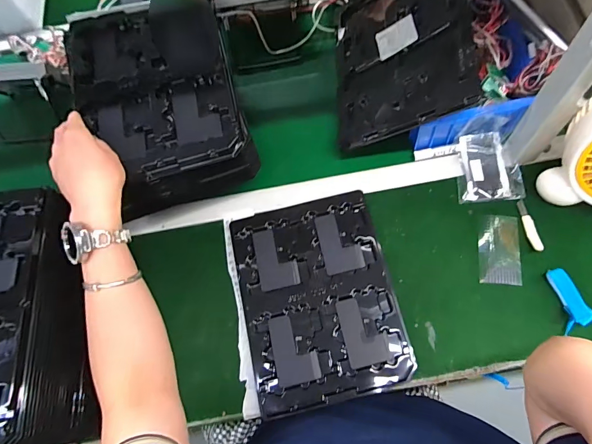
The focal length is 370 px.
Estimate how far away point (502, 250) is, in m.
0.554
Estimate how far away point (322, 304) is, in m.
0.530
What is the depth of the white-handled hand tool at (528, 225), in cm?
55.7
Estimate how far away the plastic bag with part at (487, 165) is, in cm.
56.9
